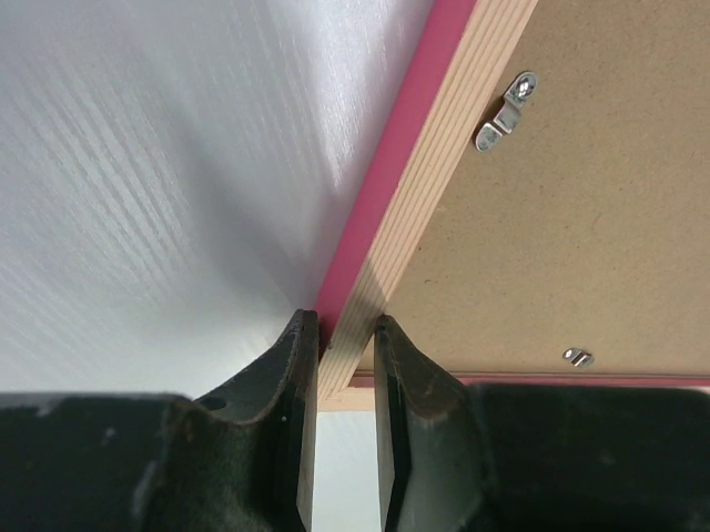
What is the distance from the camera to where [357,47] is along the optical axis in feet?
0.344

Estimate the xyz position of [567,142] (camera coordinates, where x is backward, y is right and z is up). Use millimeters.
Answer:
(-127, 62, 37)

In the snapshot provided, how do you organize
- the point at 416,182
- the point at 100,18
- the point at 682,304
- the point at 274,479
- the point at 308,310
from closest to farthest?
the point at 274,479 < the point at 100,18 < the point at 416,182 < the point at 308,310 < the point at 682,304

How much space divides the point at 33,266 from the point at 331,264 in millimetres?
82

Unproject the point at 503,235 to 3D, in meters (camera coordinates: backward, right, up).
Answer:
(-0.143, 0.048, 0.011)

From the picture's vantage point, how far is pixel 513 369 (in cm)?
19.0

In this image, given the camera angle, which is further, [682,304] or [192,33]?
[682,304]

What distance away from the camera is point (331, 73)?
0.350 ft

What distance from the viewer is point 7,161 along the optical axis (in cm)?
9.8

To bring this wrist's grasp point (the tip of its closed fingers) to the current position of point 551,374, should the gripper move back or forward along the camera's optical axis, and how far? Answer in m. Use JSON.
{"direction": "forward", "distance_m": 0.050}

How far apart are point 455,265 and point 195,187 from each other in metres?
0.084

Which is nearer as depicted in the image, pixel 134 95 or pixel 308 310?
pixel 134 95

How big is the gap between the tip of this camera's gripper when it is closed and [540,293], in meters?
0.075

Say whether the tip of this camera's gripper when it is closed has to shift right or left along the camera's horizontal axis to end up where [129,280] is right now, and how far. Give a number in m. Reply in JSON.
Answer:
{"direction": "left", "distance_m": 0.062}

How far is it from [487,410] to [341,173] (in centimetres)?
9.8

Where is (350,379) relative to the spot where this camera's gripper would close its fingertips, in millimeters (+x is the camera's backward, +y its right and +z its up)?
(-6, 1, -22)

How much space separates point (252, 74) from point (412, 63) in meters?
0.040

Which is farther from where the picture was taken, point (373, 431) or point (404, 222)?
point (373, 431)

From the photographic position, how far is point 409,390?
0.264 feet

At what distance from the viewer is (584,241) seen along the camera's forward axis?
0.153 meters

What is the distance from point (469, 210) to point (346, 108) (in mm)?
49

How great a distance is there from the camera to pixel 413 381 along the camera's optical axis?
86 millimetres

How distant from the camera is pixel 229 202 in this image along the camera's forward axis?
11.9cm

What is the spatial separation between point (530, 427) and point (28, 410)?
38 mm

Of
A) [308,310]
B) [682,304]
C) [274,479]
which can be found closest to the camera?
[274,479]

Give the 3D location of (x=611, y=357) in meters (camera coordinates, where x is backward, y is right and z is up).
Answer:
(-0.204, 0.121, -0.042)

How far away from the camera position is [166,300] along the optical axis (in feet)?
0.436
